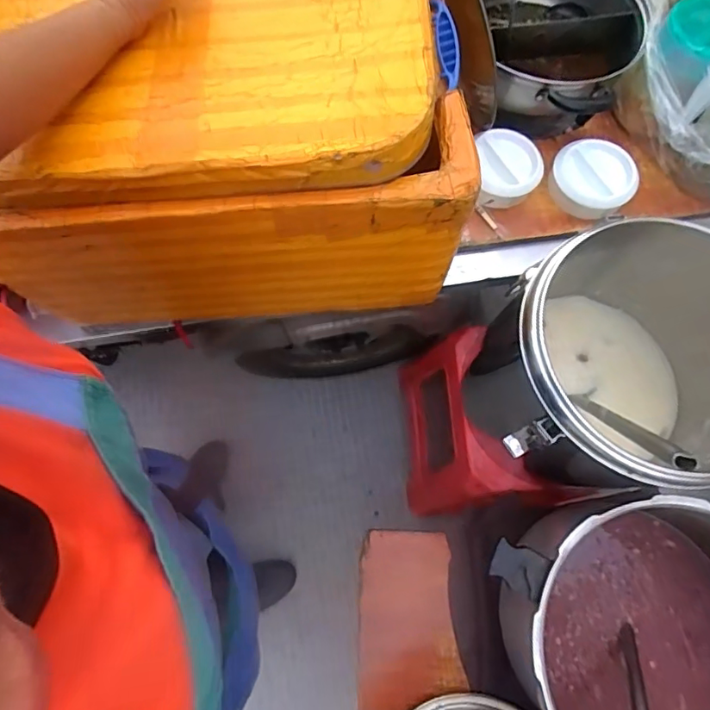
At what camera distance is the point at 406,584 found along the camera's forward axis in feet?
2.748

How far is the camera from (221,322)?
842mm

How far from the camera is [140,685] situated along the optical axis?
25.1 cm

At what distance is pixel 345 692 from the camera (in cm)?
121.9

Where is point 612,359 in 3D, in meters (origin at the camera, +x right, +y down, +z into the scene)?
(0.397, 0.005, 0.846)

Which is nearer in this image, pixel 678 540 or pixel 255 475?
pixel 678 540

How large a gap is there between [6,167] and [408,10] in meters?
0.422

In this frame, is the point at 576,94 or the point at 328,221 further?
the point at 576,94

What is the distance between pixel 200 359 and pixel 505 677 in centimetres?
88.4

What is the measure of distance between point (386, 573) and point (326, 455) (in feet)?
1.736

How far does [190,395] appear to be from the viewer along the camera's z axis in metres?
1.307

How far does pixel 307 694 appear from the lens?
4.078 feet

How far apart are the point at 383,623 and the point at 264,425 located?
24.45 inches

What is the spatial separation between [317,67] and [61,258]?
350mm

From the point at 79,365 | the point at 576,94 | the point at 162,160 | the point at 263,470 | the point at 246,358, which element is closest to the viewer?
the point at 79,365

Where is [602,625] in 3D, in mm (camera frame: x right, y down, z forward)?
(331, 363, 767)

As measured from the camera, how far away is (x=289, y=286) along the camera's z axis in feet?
2.218

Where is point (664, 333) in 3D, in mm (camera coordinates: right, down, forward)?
(504, -38, 893)

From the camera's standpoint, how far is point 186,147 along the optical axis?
477 mm

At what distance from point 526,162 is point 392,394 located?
698mm

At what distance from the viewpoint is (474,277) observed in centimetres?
86.2

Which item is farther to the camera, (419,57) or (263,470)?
(263,470)

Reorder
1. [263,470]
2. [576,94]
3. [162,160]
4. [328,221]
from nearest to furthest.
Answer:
[162,160] < [328,221] < [576,94] < [263,470]
